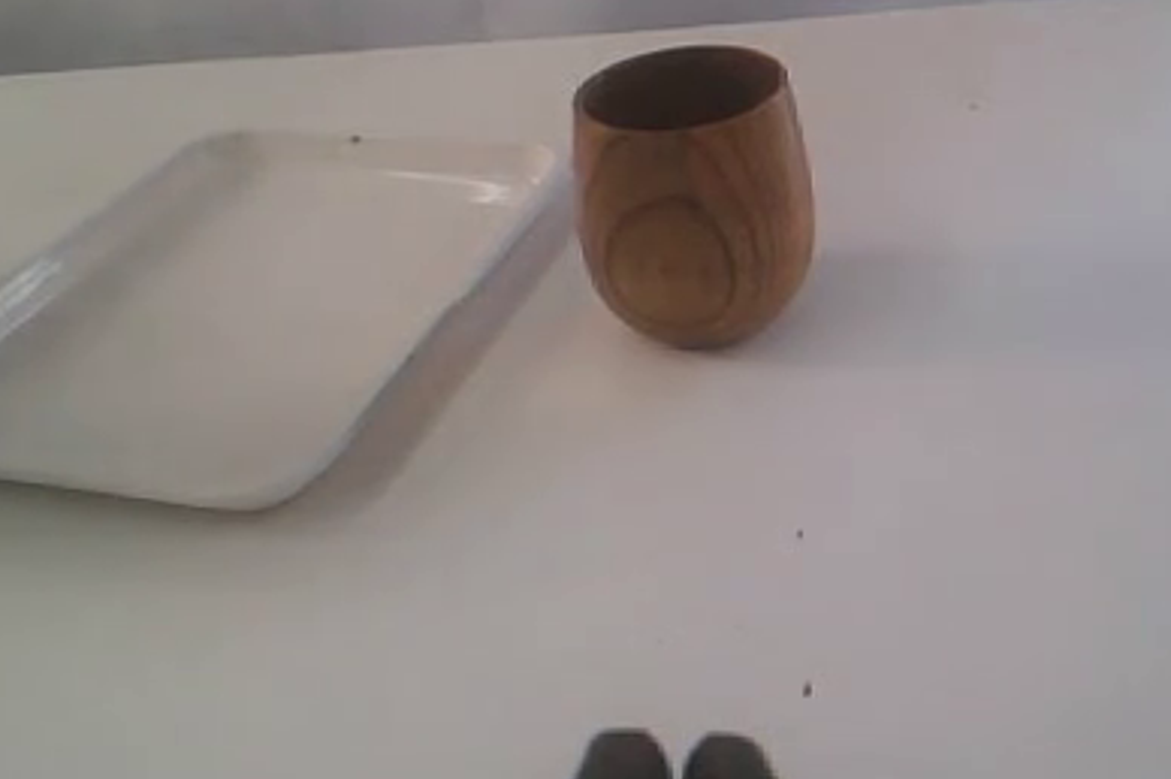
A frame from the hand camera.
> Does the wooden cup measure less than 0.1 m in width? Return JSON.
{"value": true}
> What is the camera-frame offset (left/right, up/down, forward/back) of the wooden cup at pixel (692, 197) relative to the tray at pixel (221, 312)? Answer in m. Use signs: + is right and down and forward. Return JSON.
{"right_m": 0.170, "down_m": -0.023, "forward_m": -0.103}
